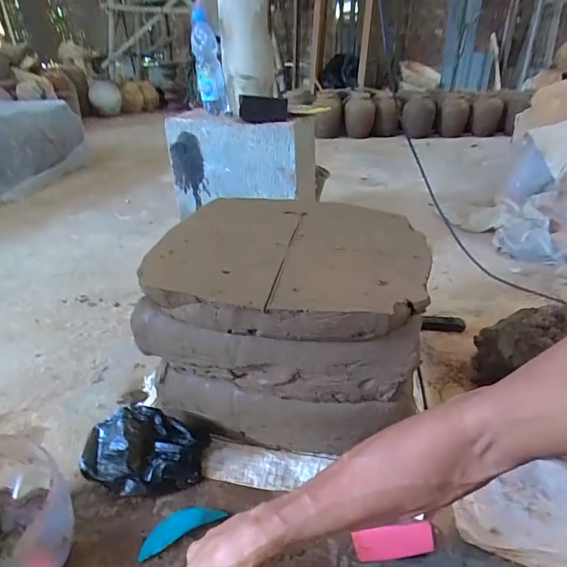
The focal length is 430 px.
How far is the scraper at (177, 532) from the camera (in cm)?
59.7
